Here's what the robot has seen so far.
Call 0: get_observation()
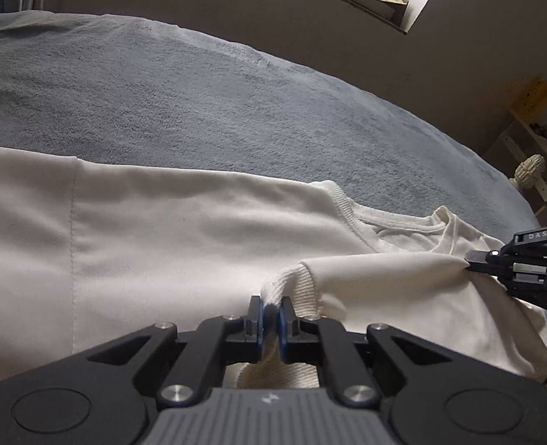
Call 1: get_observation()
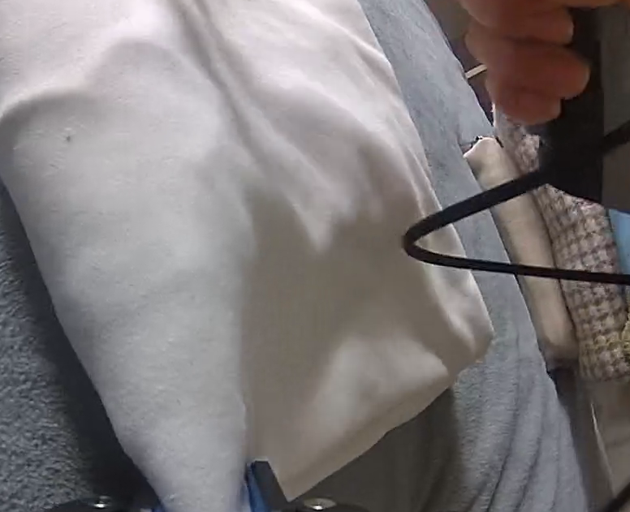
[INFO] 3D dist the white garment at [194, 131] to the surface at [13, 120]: 4.6 cm
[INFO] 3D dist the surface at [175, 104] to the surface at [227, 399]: 7.6 cm
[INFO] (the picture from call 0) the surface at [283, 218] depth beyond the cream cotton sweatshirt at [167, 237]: 5.5 cm
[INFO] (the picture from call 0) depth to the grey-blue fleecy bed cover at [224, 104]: 31.7 cm
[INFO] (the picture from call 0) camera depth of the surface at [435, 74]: 109.9 cm
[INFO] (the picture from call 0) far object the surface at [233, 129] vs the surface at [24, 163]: The surface at [233, 129]
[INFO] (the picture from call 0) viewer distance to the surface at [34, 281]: 10.5 cm
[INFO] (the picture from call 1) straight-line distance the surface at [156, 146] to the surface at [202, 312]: 4.3 cm
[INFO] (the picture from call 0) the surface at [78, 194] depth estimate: 14.7 cm
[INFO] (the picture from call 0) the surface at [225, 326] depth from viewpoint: 10.0 cm
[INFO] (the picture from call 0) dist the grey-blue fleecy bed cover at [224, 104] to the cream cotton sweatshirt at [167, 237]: 19.8 cm
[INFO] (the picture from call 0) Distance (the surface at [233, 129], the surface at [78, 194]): 17.8 cm
